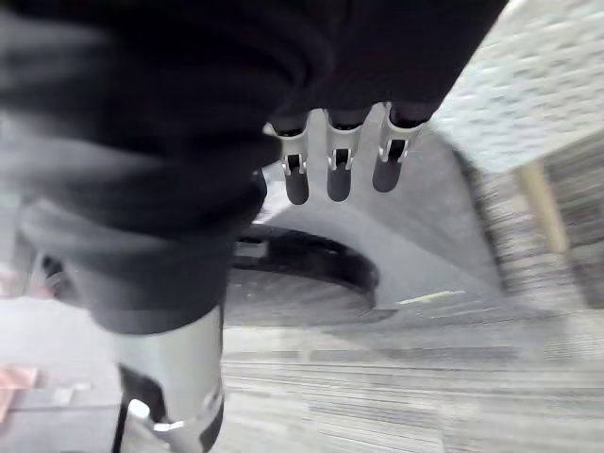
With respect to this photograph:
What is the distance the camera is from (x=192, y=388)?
0.084m

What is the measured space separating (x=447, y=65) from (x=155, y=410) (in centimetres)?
11.8

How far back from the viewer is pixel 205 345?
0.260ft

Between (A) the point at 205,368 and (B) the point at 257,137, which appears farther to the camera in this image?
(A) the point at 205,368

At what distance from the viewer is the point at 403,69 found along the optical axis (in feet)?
0.231

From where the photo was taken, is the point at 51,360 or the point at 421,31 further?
the point at 51,360

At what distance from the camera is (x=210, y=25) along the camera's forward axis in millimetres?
42

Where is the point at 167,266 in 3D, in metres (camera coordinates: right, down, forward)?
(-0.025, 0.005, 0.061)

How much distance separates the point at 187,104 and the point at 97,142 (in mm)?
15

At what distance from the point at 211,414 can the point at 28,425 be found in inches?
71.07

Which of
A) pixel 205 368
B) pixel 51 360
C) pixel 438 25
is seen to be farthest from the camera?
pixel 51 360

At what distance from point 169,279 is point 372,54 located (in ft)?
0.213

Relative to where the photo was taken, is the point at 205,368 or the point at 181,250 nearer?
the point at 181,250

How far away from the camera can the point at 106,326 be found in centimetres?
6.9

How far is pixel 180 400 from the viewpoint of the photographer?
0.084m

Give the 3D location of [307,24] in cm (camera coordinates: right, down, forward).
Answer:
(0.3, -3.6, 5.0)

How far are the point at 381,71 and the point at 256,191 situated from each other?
41 mm

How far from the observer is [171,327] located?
7.0 cm

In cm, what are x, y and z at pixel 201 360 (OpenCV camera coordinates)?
(-2.3, 3.3, 8.1)

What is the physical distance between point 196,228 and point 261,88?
29 mm

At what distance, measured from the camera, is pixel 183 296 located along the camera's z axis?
67 mm

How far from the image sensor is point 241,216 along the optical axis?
0.065 m

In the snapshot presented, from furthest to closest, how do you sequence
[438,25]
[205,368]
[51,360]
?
1. [51,360]
2. [205,368]
3. [438,25]
